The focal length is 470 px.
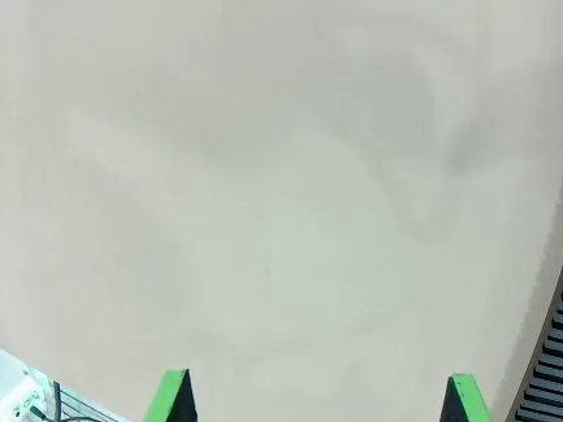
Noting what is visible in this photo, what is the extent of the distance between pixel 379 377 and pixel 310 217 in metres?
0.112

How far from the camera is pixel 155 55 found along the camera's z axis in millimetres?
288

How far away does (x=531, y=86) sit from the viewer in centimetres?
20.0

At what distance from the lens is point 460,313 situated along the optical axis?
246 mm

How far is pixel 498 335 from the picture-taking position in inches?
9.40

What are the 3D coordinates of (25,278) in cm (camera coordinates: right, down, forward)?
(-26.6, 6.4, 42.9)

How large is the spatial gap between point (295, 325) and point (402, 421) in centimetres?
9.8

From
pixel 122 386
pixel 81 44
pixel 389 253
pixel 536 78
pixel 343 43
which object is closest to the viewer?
pixel 536 78

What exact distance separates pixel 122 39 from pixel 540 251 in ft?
0.960

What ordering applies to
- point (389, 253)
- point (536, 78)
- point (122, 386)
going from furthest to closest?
point (122, 386)
point (389, 253)
point (536, 78)

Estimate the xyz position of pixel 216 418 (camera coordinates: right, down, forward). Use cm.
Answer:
(-5.6, 17.1, 35.8)

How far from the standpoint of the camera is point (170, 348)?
0.356m

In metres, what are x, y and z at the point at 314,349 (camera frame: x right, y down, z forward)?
(0.021, 0.091, 0.296)

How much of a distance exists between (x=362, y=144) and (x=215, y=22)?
11.5 centimetres

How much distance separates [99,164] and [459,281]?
0.869ft

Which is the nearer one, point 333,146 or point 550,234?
point 550,234

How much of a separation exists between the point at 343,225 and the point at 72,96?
23.2 cm

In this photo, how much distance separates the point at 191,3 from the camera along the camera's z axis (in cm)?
26.7

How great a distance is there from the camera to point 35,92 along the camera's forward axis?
1.150 feet

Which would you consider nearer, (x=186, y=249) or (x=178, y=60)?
(x=178, y=60)

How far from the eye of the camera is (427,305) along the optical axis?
0.254 metres

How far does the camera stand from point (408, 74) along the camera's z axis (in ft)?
0.740

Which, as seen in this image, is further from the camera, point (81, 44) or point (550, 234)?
point (81, 44)
